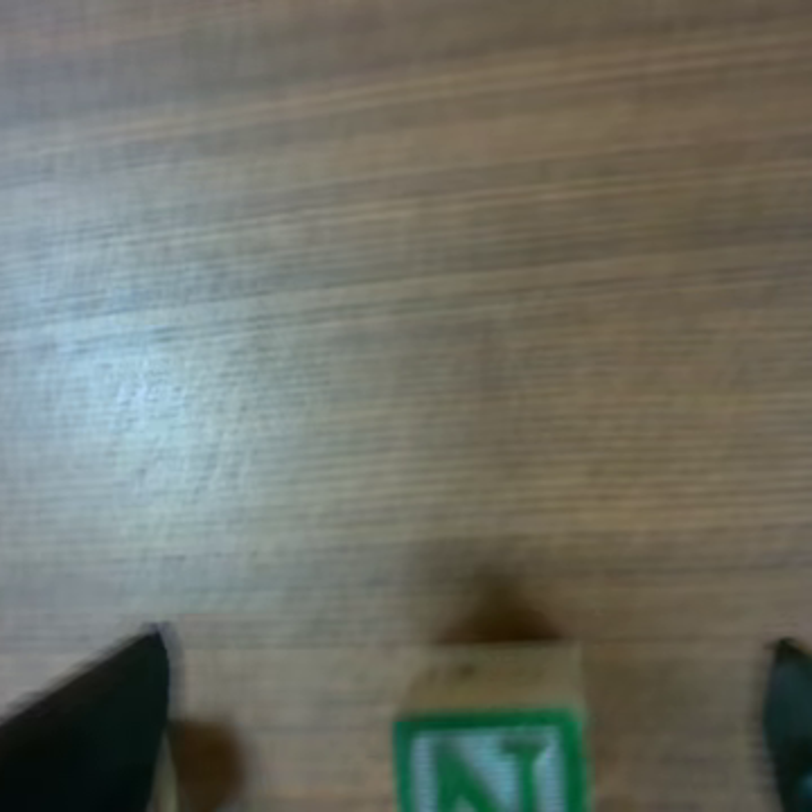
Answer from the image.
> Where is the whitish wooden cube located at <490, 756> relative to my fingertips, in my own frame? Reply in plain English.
The end effector reaches the whitish wooden cube located at <490, 756> with its fingertips after moving 0 in right, 1 in down and 0 in forward.
